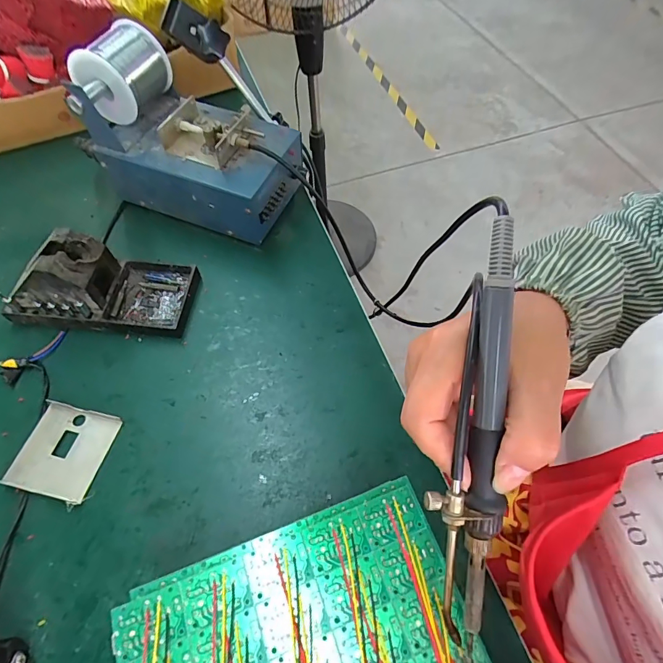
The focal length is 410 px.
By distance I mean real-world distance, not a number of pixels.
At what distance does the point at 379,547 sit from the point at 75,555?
22.4 centimetres

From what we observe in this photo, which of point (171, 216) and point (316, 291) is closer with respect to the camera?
point (316, 291)

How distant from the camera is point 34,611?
0.906ft

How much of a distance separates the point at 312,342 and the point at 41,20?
56.4cm

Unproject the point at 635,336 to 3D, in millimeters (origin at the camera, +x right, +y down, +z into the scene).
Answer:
(174, 3, 231)

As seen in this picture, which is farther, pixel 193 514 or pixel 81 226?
pixel 81 226

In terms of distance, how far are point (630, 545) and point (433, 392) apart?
13.3 cm

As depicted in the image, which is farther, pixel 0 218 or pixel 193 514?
pixel 0 218

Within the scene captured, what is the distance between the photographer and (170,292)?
402 millimetres

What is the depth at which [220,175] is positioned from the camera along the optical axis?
0.401m

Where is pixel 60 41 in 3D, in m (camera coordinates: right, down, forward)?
(-0.364, -0.390, 0.553)

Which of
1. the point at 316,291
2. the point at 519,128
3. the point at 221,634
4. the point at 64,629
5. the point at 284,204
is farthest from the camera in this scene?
the point at 519,128

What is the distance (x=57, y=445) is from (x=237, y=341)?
0.167 meters

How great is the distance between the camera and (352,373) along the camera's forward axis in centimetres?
37.2

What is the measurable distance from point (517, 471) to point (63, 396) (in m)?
0.364

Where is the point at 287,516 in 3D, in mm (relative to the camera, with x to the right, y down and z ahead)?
(-33, 140, 306)

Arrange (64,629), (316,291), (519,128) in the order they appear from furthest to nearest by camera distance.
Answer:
(519,128)
(316,291)
(64,629)

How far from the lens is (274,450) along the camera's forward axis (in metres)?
0.331

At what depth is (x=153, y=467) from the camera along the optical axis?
1.067ft

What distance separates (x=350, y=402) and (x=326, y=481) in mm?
70

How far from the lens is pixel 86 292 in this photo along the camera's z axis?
1.184 feet

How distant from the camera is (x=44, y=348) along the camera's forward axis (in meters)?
0.377

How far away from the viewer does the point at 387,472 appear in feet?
1.063
